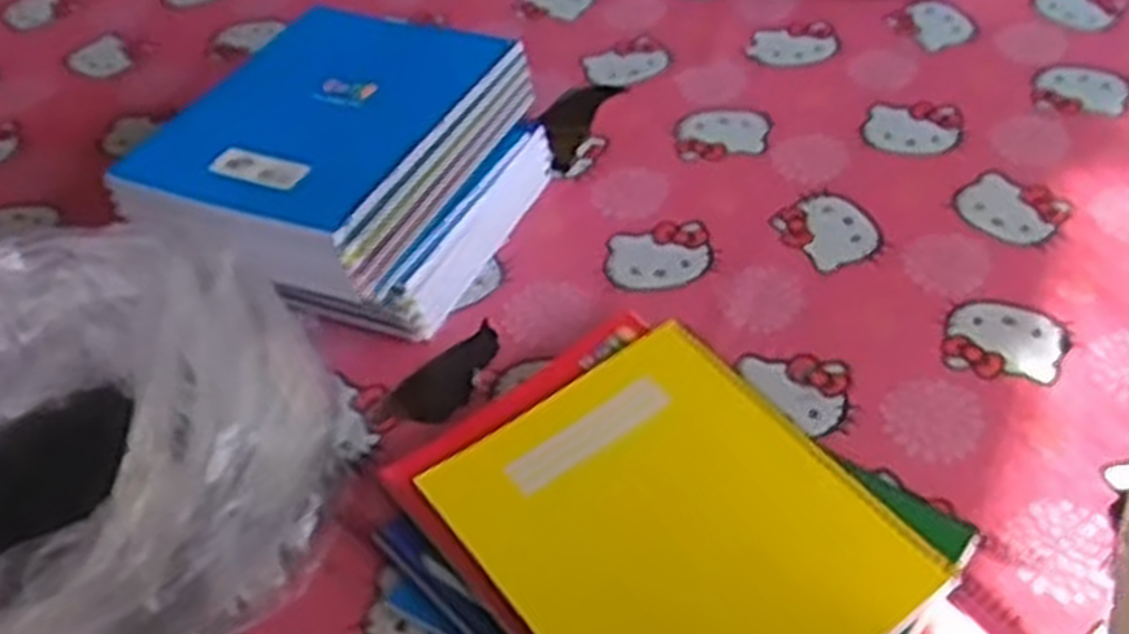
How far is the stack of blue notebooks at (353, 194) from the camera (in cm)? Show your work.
Edges: (151, 134), (464, 296)
Physical size ≈ 27.2 cm
Size in pixels = sqrt((464 - 151)^2 + (296 - 134)^2) = 352 px
Focal length ≈ 1200 px
Distance = focal length * physical size / size in pixels = 1200 * 27.2 / 352 = 92.7 cm
